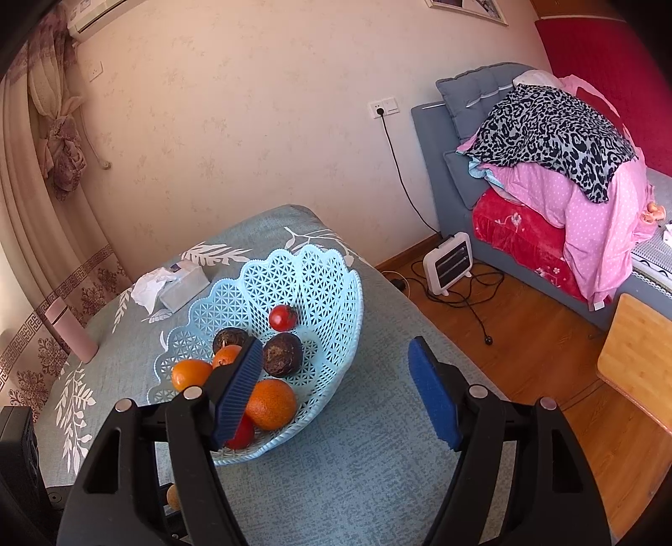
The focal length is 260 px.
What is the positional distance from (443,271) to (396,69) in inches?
44.57

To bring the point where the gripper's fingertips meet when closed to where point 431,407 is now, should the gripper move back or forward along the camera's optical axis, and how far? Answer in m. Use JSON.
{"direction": "back", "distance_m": 0.048}

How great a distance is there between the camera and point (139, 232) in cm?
95.9

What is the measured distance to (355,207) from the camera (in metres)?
1.307

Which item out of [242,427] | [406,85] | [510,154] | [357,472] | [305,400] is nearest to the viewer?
[357,472]

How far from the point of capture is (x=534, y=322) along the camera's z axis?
2.839ft

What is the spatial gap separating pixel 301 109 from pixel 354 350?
120.3cm

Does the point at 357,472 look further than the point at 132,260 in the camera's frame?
No

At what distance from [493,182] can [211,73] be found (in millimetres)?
1402

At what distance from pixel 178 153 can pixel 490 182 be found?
145.9 cm

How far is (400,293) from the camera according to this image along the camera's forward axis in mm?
244

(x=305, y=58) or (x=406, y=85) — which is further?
(x=406, y=85)

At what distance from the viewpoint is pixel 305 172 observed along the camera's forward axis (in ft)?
3.767

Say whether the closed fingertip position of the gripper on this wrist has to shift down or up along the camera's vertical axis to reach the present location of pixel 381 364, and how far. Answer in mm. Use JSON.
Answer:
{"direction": "down", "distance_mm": 28}

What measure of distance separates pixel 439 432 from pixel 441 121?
150.4 centimetres

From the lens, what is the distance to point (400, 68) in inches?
41.37

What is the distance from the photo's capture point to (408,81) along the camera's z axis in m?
1.100

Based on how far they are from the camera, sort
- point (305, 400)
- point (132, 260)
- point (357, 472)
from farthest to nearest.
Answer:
point (132, 260), point (305, 400), point (357, 472)

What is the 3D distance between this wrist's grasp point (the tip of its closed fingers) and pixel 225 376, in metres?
0.061

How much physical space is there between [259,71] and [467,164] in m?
1.097

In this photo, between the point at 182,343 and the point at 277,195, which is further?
the point at 277,195

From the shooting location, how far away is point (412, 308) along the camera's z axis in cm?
21.9

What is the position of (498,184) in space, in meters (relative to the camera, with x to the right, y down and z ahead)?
(0.777, -0.429, 0.980)

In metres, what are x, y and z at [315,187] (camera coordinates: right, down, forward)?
(-0.085, -0.423, 1.194)

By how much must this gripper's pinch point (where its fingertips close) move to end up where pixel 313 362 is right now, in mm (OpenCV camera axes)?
(-18, 36, 77)

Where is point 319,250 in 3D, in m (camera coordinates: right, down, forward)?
(-0.012, -0.022, 0.233)

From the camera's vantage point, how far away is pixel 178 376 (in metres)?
0.186
